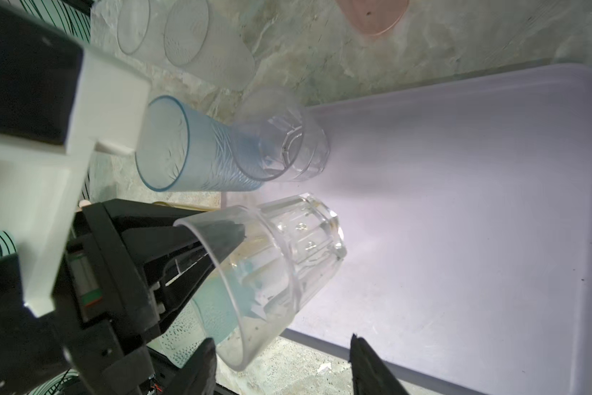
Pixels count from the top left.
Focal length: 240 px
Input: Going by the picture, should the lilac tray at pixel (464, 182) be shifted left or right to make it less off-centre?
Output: left
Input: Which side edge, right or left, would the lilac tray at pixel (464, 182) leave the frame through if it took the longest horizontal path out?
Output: left
